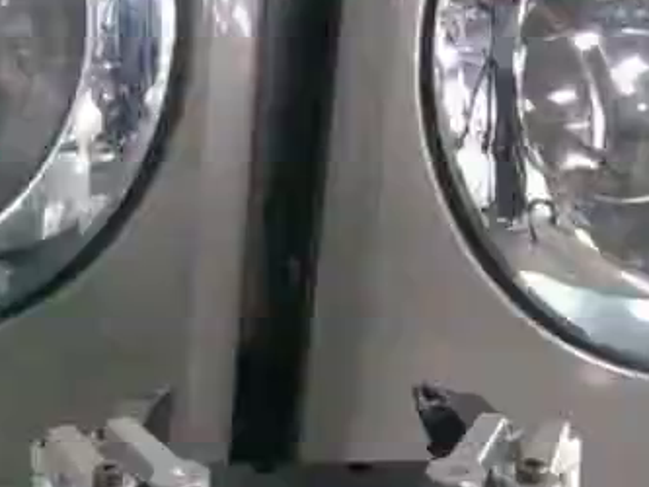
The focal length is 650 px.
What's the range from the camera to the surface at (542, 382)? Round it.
0.62 m

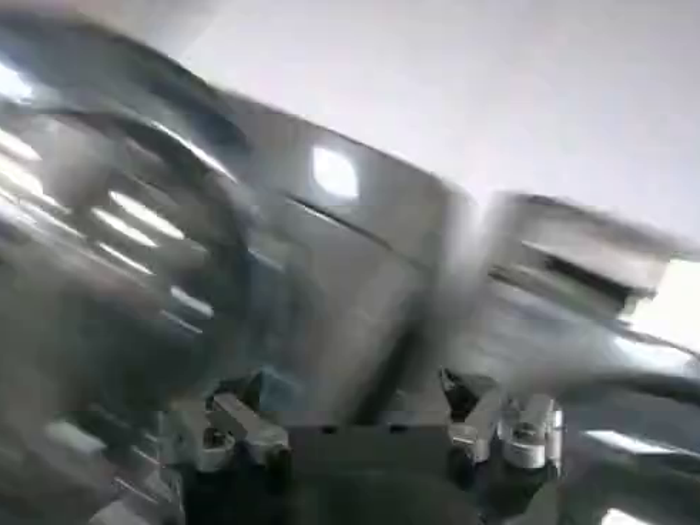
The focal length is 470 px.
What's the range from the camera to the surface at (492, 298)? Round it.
0.63 m

